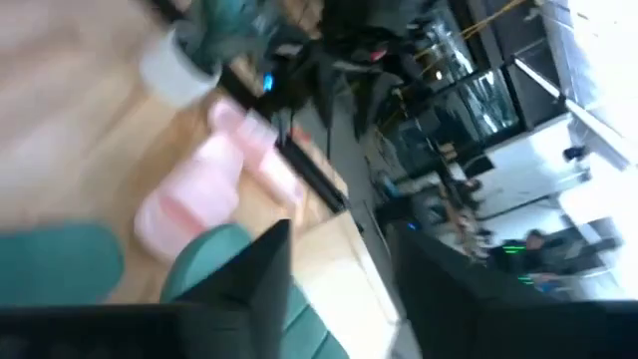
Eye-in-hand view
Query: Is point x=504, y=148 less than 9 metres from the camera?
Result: Yep.
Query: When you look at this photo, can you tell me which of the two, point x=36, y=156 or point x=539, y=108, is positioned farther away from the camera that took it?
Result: Point x=539, y=108.
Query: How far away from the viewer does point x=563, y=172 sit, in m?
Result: Approximately 4.04 metres.
